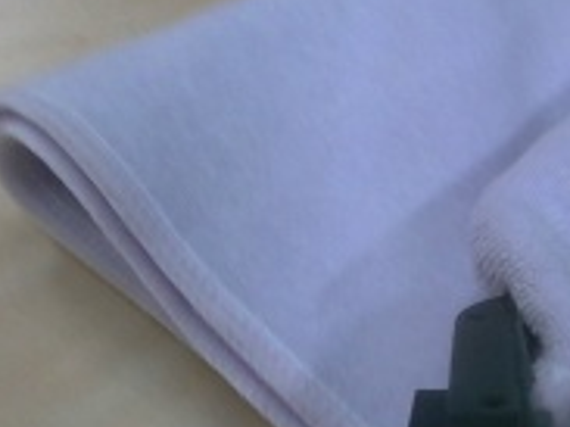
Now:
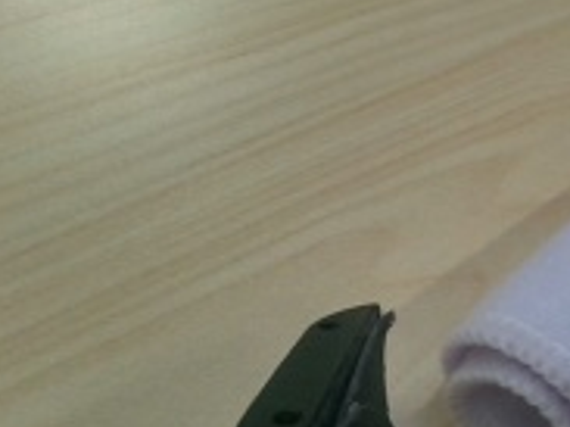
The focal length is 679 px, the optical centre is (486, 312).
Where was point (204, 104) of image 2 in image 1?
out of view
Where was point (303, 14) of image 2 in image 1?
out of view
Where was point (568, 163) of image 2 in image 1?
out of view
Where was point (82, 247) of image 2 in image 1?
out of view
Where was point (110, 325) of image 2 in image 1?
out of view
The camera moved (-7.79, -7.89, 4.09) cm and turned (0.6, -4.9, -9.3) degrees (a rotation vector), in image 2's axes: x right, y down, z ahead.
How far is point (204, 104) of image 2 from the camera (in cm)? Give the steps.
Same point in image 1: out of view, so can't triangulate
Estimated depth ~ 15.4 cm
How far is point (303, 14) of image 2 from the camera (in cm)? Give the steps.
Same point in image 1: out of view, so can't triangulate
Estimated depth ~ 17.7 cm
